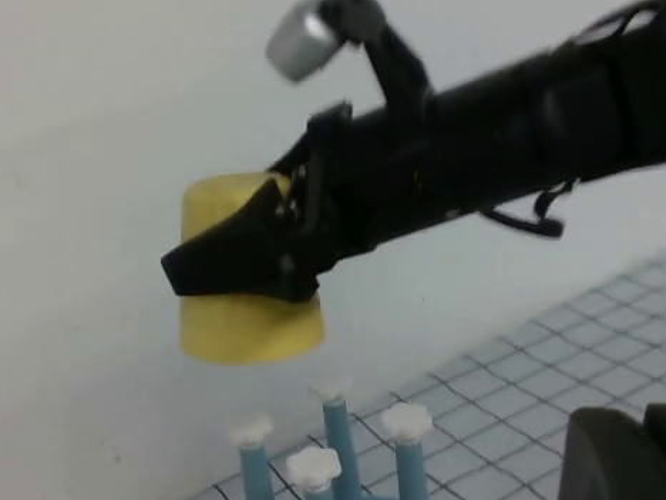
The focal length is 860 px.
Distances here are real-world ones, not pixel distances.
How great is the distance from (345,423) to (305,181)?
224 mm

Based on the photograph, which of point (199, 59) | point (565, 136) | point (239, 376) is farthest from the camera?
point (239, 376)

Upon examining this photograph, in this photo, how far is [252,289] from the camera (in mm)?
385

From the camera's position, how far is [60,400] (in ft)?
1.957

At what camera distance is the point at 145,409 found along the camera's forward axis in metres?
0.641

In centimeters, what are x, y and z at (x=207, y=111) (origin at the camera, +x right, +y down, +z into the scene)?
(-8.7, -9.5, 59.4)

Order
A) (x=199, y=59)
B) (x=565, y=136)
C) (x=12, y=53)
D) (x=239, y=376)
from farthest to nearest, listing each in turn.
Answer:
(x=239, y=376) → (x=199, y=59) → (x=12, y=53) → (x=565, y=136)

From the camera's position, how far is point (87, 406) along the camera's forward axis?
61.1 centimetres

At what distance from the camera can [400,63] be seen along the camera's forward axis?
370 millimetres

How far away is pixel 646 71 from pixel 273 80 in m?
0.335

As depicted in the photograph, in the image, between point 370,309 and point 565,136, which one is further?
point 370,309

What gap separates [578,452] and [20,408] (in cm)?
53.4

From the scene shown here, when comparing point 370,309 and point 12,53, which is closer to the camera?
point 12,53

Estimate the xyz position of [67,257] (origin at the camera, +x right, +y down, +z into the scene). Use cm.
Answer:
(-17.5, 0.5, 56.6)

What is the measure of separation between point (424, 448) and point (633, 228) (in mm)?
391

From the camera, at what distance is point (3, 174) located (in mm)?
524

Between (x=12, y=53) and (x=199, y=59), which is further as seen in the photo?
(x=199, y=59)

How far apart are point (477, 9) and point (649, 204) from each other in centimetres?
36.1

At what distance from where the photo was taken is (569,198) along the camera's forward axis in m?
0.866

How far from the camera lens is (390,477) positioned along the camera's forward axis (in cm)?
68.3

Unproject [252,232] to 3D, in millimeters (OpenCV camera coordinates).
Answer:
(-35, -7, 370)

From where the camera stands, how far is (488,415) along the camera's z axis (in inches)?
29.40

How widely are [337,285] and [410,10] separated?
226 mm
